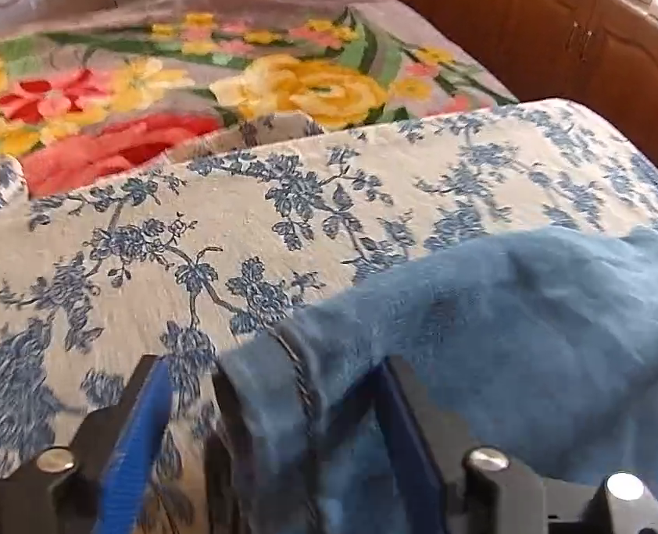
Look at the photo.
Input: Let me know the depth of the spot at pixel (482, 372). (Unit: inches) Number only.
Output: 5.5
Input: Depth of the spot at pixel (352, 358) from the viewer? (Unit: inches) Number only.
Output: 4.7
Input: If I'm looking through this camera, how far away is the spot at pixel (355, 497)? (Unit: inches) Number only.
Output: 4.5
